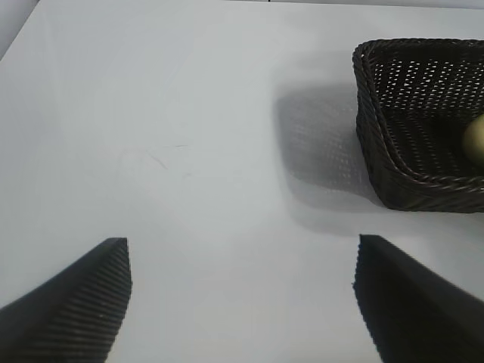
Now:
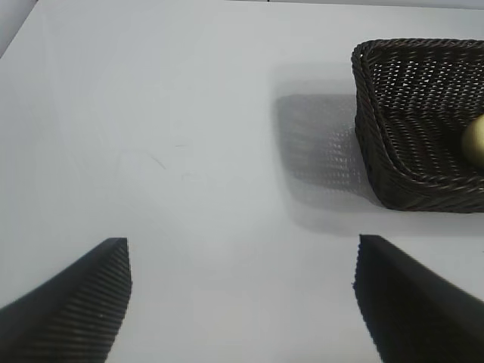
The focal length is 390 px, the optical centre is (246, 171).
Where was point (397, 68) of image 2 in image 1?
[398, 68]
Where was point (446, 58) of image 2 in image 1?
[447, 58]
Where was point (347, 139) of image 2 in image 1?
[348, 139]
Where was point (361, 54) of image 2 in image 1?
[362, 54]
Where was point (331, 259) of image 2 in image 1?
[332, 259]
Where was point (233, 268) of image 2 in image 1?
[234, 268]
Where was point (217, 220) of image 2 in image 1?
[218, 220]
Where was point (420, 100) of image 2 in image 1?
[422, 101]
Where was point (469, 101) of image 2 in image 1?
[470, 101]
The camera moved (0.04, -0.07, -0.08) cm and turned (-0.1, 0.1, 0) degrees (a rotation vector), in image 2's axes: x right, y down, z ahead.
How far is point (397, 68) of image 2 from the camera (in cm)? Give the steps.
In image 1: (398, 68)
Lens distortion: small
With the camera's turn undone = (398, 68) rotated by (0.1, -0.1, 0) degrees = (397, 67)
Shift in y = 67 - 68 = -1 px, too small to triangulate
Estimated depth ≈ 45.0 cm
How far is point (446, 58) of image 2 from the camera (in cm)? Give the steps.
In image 1: (447, 58)
Lens distortion: small
With the camera's turn undone = (447, 58) rotated by (0.1, -0.1, 0) degrees = (446, 57)
Shift in y = 57 - 58 = -1 px, too small to triangulate
Estimated depth ≈ 44.6 cm
